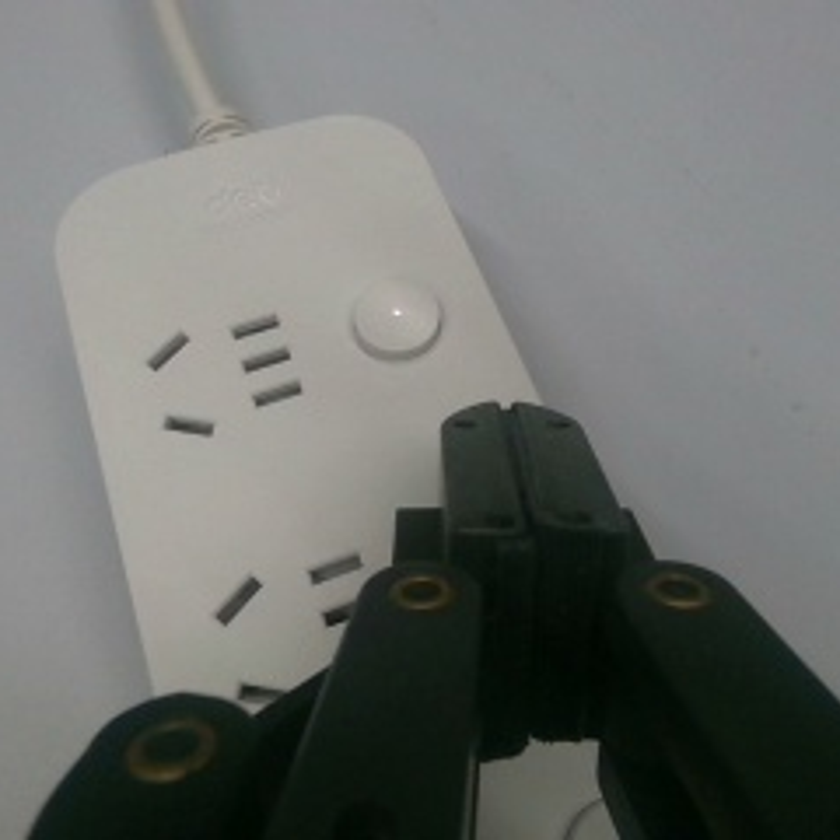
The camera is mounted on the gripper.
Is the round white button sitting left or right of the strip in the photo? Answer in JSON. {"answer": "right"}
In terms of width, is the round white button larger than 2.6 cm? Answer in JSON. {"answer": false}
